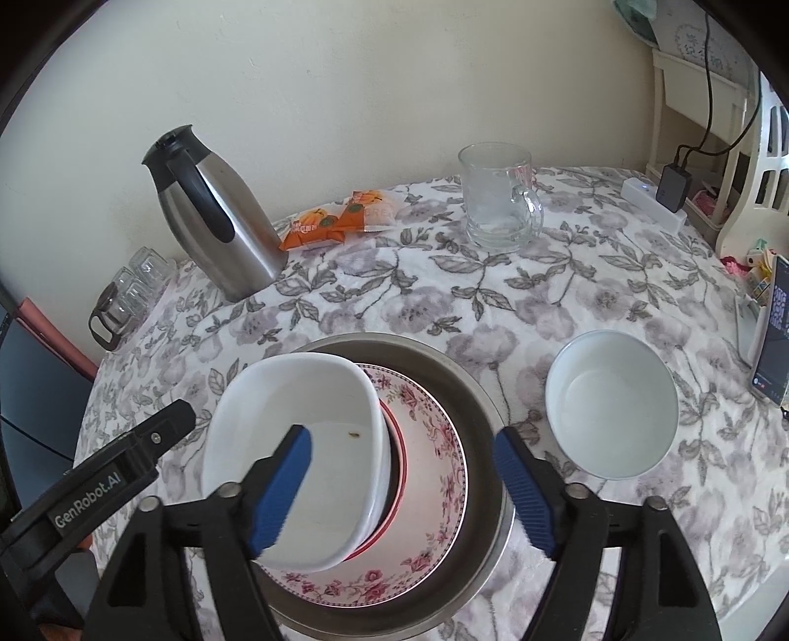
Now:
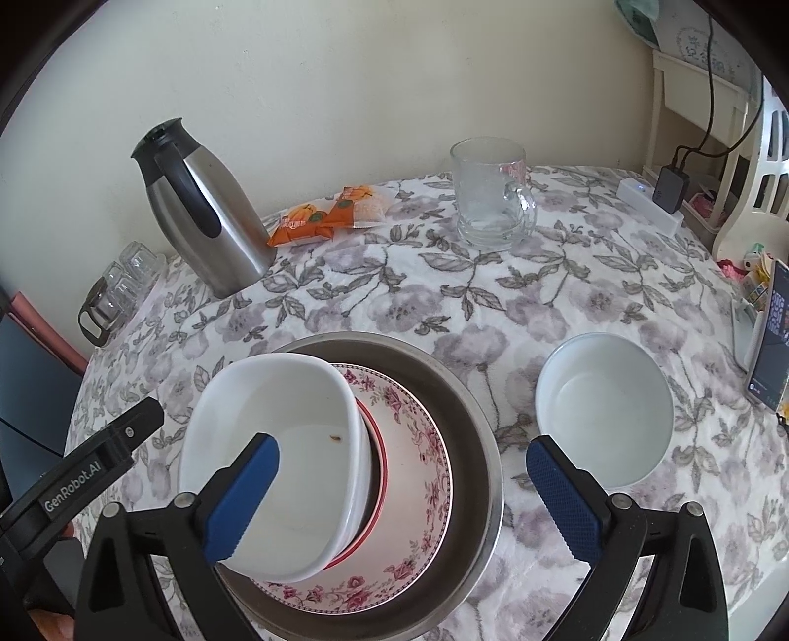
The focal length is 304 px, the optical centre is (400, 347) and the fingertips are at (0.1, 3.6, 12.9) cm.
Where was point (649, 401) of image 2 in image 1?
[655, 396]
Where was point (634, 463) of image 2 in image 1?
[641, 456]
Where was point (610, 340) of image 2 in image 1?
[616, 337]
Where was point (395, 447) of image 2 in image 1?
[412, 443]
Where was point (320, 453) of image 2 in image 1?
[338, 450]
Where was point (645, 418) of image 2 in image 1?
[652, 412]
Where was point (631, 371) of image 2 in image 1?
[638, 367]
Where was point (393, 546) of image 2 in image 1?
[409, 539]
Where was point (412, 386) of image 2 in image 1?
[427, 384]
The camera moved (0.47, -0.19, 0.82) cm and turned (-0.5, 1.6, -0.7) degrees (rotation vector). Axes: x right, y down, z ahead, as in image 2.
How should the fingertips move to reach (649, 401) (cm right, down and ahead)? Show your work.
Match in image 1: (655, 396)
Lens distortion: too large to triangulate
Depth by eye ≈ 16.8 cm
Right of the camera ≈ 18.7 cm
Down from the camera ≈ 4.0 cm
From the fingertips = (right, down, depth) − fingertips = (18.7, 4.0, 16.8) − (0.1, 3.6, 12.9) = (18.6, 0.4, 3.9) cm
Would closing now pinch that exact spot? no
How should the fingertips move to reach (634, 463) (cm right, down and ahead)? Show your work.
Match in image 1: (641, 456)
Lens distortion: too large to triangulate
Depth by eye ≈ 15.4 cm
Right of the camera ≈ 16.4 cm
Down from the camera ≈ 8.1 cm
From the fingertips = (right, down, depth) − fingertips = (16.4, 8.1, 15.4) − (0.1, 3.6, 12.9) = (16.3, 4.5, 2.5) cm
Would closing now pinch that exact spot? no
